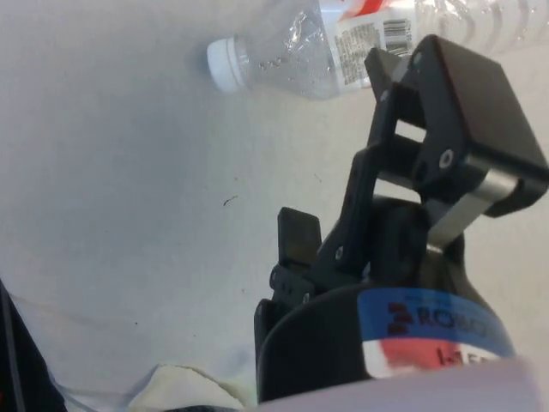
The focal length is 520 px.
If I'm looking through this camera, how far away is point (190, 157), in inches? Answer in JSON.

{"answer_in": 16.3}

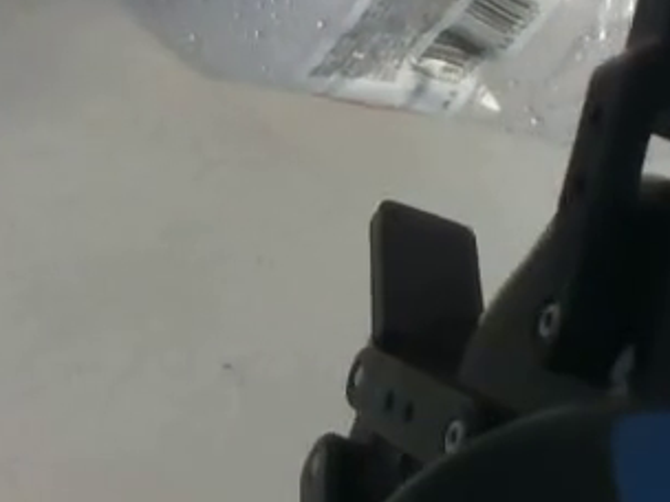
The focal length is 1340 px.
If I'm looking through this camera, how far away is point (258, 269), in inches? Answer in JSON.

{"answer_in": 16.4}

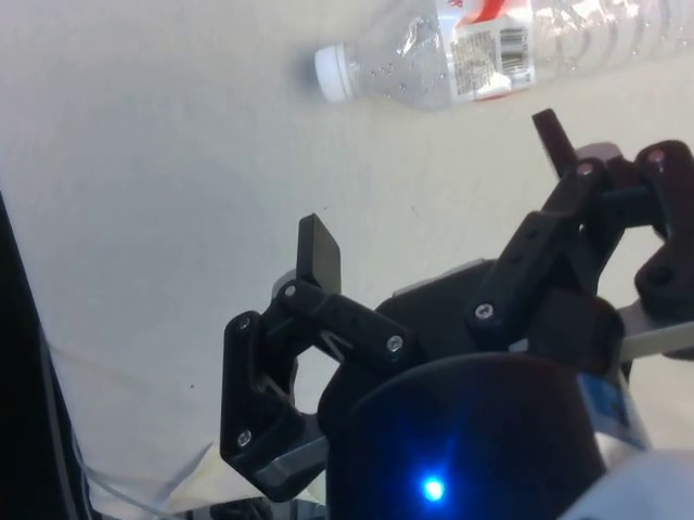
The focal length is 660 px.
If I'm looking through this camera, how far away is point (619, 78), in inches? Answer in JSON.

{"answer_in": 17.0}

